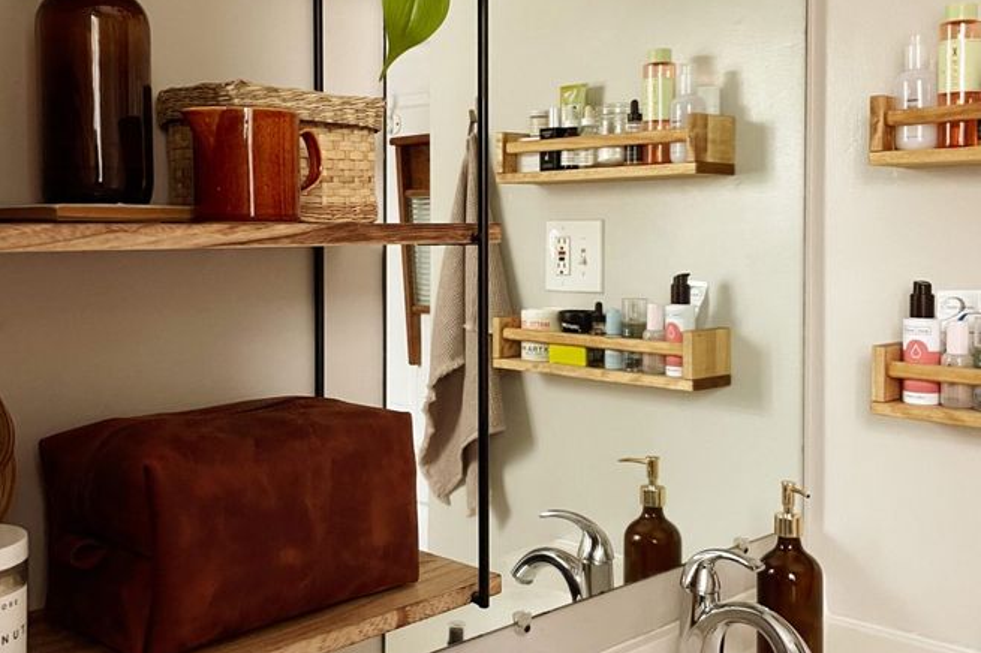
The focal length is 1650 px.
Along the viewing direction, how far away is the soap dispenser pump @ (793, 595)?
5.5 ft.
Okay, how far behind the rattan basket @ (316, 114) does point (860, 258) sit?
2.2 ft.
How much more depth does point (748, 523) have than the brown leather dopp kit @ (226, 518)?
2.4 ft.
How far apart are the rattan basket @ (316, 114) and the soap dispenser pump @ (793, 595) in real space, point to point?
2.6 ft.
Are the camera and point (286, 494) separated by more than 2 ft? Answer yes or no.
Yes.
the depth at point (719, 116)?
5.8 ft.
